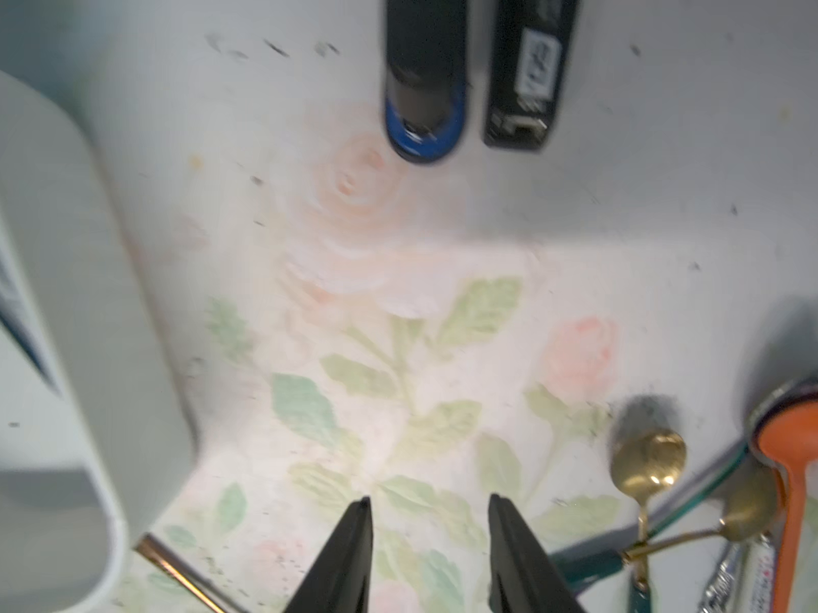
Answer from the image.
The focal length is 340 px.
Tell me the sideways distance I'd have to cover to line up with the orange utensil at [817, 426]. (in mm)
Right by 207 mm

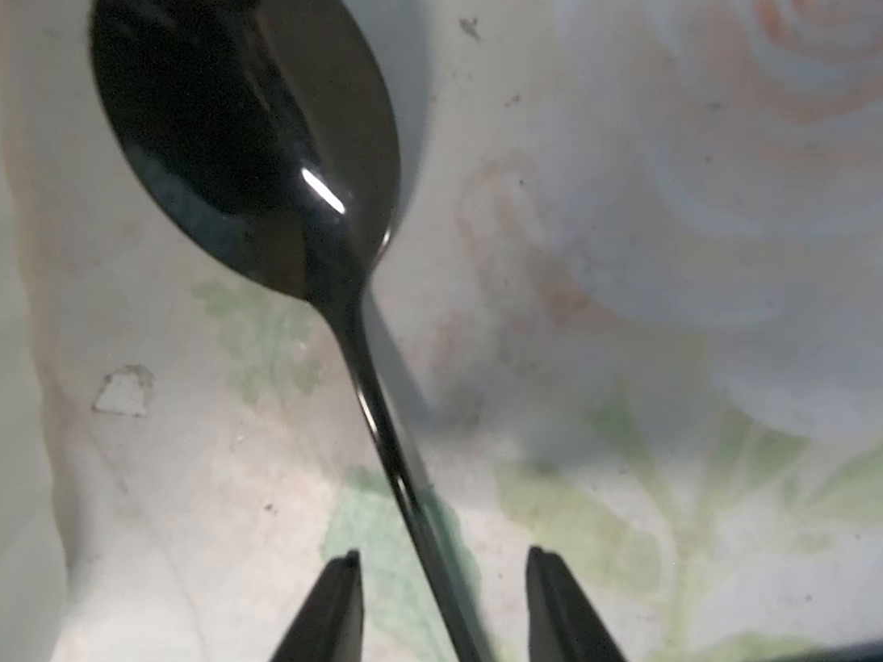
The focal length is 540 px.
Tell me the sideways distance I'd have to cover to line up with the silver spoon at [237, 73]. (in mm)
Left by 28 mm

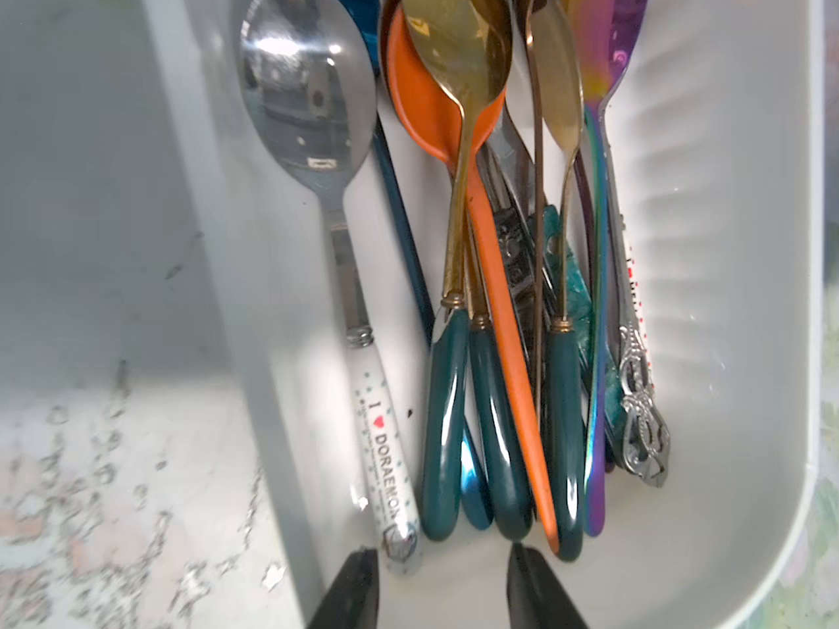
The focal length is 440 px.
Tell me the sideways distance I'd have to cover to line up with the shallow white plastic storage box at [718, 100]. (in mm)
Right by 92 mm

